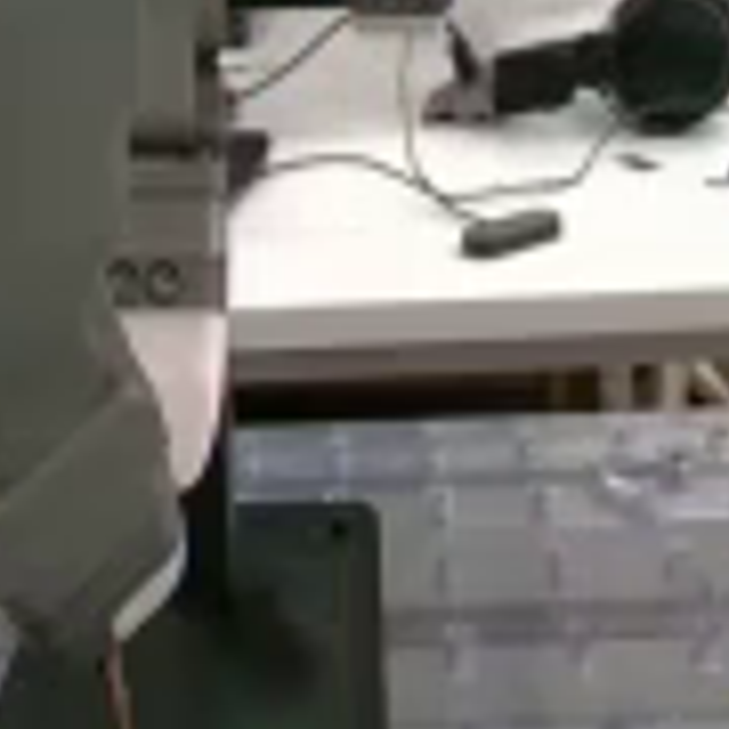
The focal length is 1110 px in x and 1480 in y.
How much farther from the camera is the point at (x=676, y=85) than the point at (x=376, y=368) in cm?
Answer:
roughly 22.8 centimeters
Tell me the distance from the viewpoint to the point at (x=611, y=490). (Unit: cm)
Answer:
roughly 27.1 centimeters
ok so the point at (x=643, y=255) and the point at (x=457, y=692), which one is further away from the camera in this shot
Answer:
the point at (x=643, y=255)
